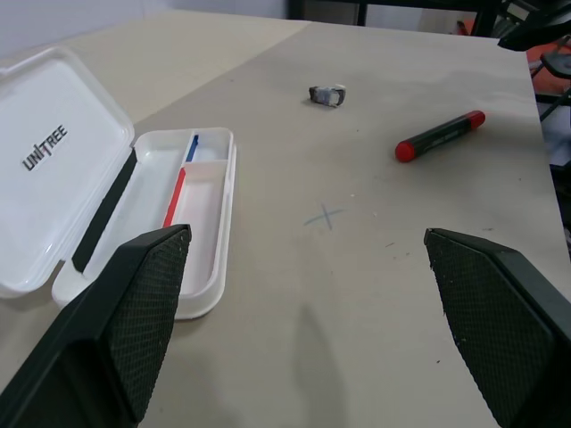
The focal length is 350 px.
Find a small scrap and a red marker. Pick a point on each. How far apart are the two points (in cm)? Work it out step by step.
Small scrap: pixel (327, 95), depth ≈ 40.7 cm
Red marker: pixel (413, 147), depth ≈ 29.9 cm
Gap in the image plane ≈ 10.0 cm
Depth gap = 40.7 - 29.9 = 10.8 cm
Total distance = √(gap in the image plane² + depth gap²) = √(10.0² + 10.8²) = 14.7 cm
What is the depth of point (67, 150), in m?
0.25
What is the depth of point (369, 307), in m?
0.19
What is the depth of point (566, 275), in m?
0.21
